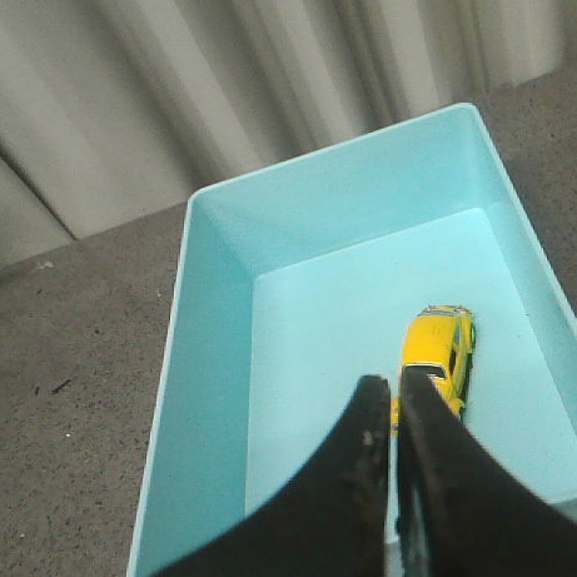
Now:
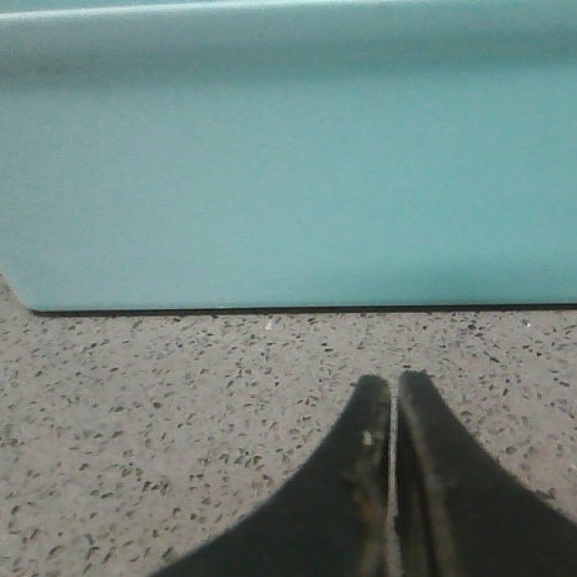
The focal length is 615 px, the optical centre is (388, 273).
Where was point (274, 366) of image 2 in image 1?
out of view
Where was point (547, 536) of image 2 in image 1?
on the gripper
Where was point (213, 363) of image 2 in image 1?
out of view
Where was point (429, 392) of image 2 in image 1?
on the gripper
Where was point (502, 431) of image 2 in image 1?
out of view
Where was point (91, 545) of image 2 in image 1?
out of view
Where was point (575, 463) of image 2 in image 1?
out of view
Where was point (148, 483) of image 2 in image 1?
out of view
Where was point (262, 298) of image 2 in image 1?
out of view
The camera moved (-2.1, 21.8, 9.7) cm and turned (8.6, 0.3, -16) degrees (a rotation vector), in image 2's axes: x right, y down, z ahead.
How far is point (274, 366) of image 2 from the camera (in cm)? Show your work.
Same point in image 1: out of view, so can't triangulate
Depth ≈ 20.0 cm
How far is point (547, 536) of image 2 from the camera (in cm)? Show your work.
Same point in image 1: it moves with the camera, so can't triangulate
Depth ≈ 6.1 cm
